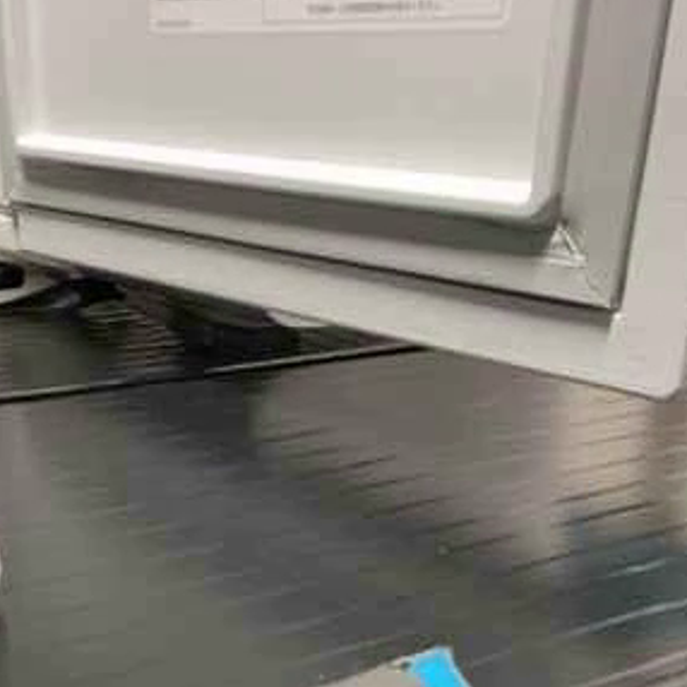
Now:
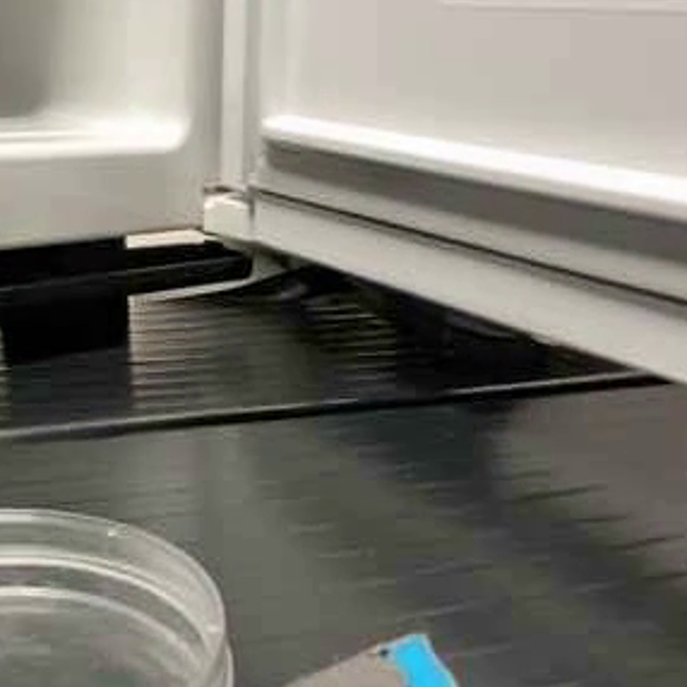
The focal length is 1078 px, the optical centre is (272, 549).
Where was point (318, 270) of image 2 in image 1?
[86, 277]
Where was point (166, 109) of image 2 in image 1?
out of view
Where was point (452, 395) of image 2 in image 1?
[213, 372]
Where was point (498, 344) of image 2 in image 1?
[253, 332]
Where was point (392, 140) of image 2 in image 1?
[126, 149]
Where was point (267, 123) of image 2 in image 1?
[19, 142]
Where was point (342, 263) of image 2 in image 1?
[96, 261]
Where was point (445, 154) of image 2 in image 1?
[169, 158]
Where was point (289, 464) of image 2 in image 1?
[56, 431]
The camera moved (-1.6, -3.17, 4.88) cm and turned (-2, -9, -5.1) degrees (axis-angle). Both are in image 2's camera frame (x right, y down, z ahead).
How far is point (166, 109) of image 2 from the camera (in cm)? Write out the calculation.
Match in image 1: out of view, so can't triangulate
Depth by eye ≈ 44.8 cm
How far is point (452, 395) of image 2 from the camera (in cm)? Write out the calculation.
Match in image 1: (213, 372)
Lens distortion: small
With the camera's turn undone = (213, 372) rotated by (2, 9, 5.1) degrees = (401, 335)
Parallax in y = 335 - 395 = -60 px
Pixels from centre = 335 - 549 = -214 px
Depth = (focal length × move down - pixels from centre × move ahead) / parallax = (1078 × (-3.17) - (-214) × 4.88) / (-60) = (-3417.26 - (-1044.32)) / (-60) = -2372.94 / (-60) = 39.5 cm
